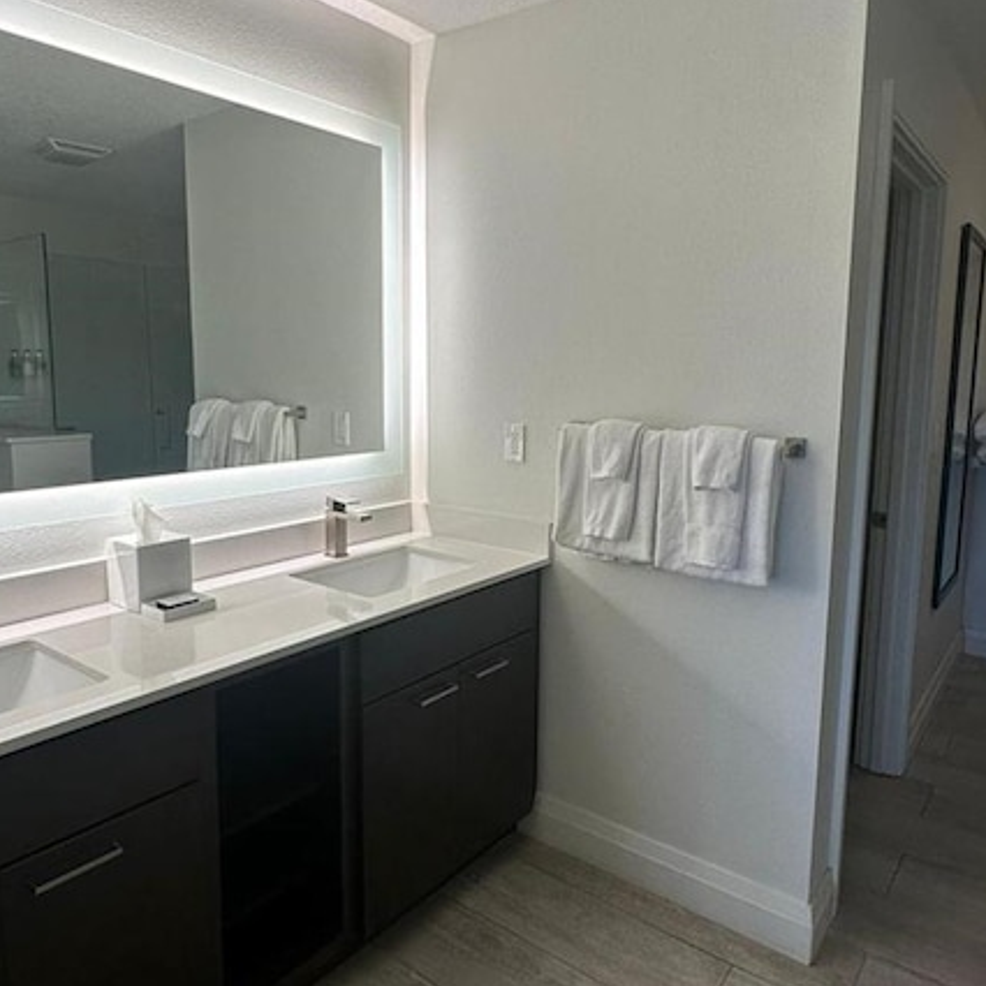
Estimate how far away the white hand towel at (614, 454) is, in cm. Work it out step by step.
Endpoints: (614, 420), (614, 482)
Actual span ≈ 16.6 cm
Span in pixels = 482 - 420 = 62 px
Focal length ≈ 800 px
Depth = focal length · actual span / span in pixels = 800 · 16.6 / 62 = 214.2 cm
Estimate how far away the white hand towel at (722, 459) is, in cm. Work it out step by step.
Endpoints: (718, 428), (718, 491)
Actual span ≈ 15.2 cm
Span in pixels = 491 - 428 = 63 px
Depth = focal length · actual span / span in pixels = 800 · 15.2 / 63 = 193.0 cm
